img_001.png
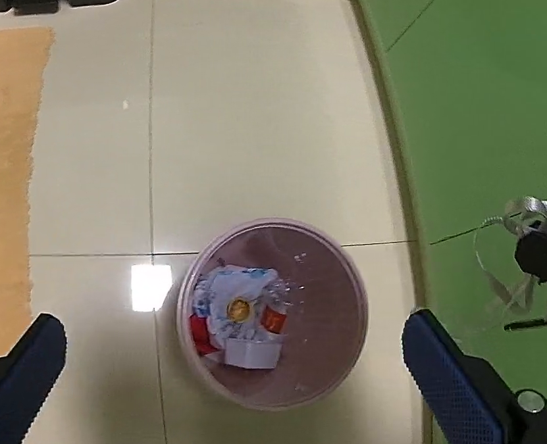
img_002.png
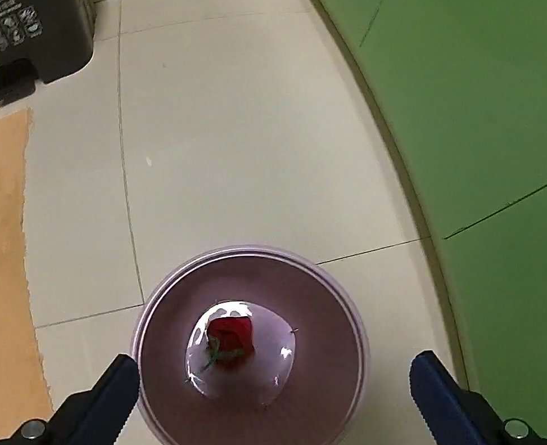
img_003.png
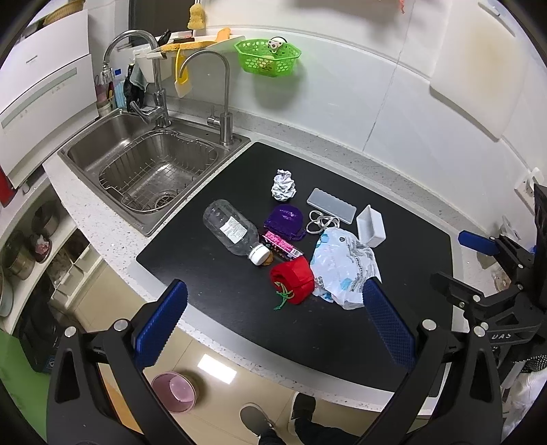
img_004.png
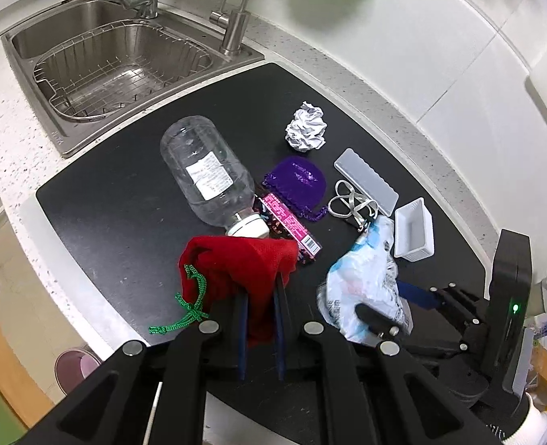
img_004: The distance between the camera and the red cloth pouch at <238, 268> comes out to 4 inches.
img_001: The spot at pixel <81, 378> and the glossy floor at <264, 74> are 24 inches apart.
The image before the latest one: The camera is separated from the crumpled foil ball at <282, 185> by 17 inches.
